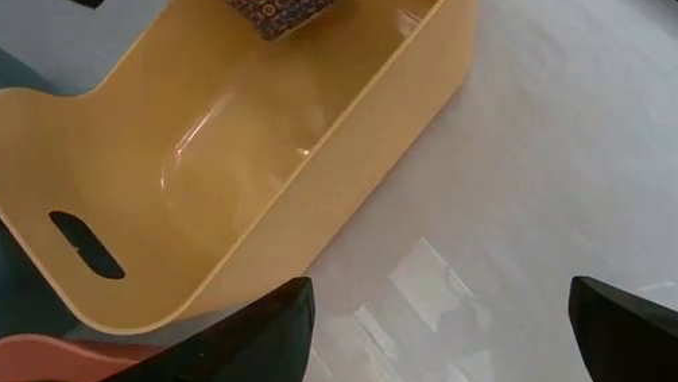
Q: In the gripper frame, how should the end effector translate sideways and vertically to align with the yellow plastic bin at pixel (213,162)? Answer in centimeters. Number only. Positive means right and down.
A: [-15.9, 2.3]
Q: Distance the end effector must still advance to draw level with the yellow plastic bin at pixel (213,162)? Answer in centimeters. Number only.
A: 24.0
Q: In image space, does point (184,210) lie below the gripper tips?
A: no
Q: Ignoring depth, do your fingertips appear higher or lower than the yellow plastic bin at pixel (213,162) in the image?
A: lower
